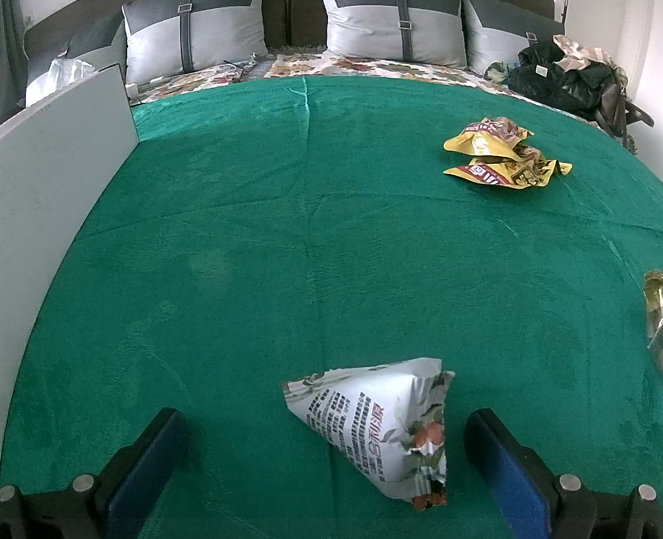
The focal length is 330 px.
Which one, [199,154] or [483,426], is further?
[199,154]

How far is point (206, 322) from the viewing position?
0.135 meters

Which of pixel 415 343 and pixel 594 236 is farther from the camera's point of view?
pixel 594 236

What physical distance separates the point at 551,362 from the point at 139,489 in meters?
0.168

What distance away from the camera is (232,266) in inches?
6.25

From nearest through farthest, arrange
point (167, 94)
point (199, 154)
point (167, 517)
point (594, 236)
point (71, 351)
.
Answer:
point (167, 517)
point (71, 351)
point (594, 236)
point (199, 154)
point (167, 94)

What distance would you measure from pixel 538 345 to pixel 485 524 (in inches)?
3.37

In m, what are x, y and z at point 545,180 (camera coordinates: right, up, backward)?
(0.180, 0.082, -0.228)

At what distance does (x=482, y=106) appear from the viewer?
40.4cm

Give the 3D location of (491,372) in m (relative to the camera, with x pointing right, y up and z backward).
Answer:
(0.067, -0.041, -0.120)

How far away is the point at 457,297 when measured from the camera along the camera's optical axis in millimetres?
148

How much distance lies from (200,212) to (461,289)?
0.158 m

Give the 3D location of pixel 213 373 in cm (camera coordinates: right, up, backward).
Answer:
(-4.7, -4.0, -11.8)

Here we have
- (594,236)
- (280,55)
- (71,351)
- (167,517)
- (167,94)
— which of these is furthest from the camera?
(280,55)

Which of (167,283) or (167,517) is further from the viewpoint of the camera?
(167,283)

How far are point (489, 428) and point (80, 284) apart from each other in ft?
0.705

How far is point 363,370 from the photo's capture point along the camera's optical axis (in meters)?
0.102

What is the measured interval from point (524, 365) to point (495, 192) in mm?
147

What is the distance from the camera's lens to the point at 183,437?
9.5 cm

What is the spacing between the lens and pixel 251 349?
0.414 feet

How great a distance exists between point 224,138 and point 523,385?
296mm

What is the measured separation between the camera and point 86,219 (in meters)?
0.199

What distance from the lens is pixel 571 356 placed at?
0.124 meters
